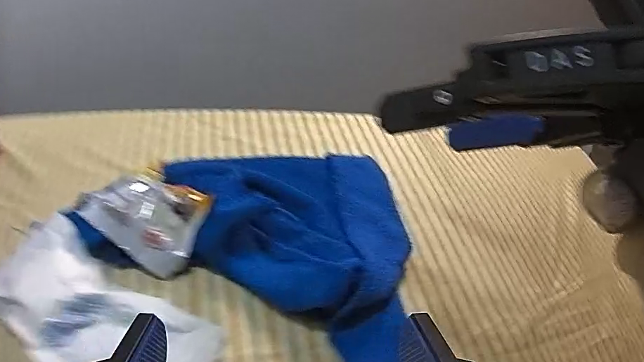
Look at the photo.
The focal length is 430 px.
Q1. Reading the photo left to right like a line of English text, do you come to the shiny silver snack packet @ x=150, y=224 before or after the photo's centre?
A1. before

Q2. Sweeping across the picture rightward, which of the grey partition or the shiny silver snack packet @ x=150, y=224 gets touched first?
A2. the shiny silver snack packet

Q3. Tapping the white plastic bag @ x=80, y=310 on its right edge sends it which way, away from the centre or toward the centre of the image?
A3. away from the centre

Q4. If depth is the z coordinate along the optical axis, pointing away from the lens, is the depth of the shiny silver snack packet @ x=150, y=224 higher than that of the grey partition?
A4. no

